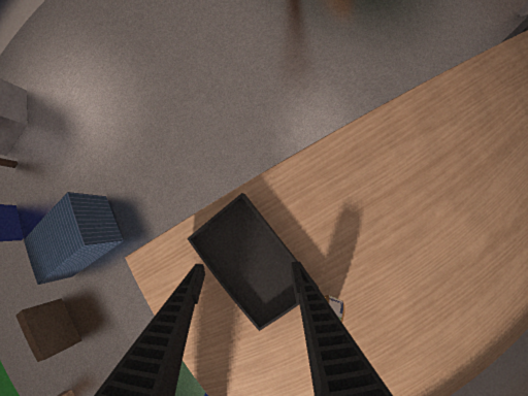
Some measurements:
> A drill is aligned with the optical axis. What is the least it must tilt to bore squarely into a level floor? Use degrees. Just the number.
9
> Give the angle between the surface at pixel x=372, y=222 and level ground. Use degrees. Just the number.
0
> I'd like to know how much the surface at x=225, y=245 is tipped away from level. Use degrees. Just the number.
0
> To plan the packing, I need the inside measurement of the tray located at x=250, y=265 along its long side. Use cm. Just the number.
20
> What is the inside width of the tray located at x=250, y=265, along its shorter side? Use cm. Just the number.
12
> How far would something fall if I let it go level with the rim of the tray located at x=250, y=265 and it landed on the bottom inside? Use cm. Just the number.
2
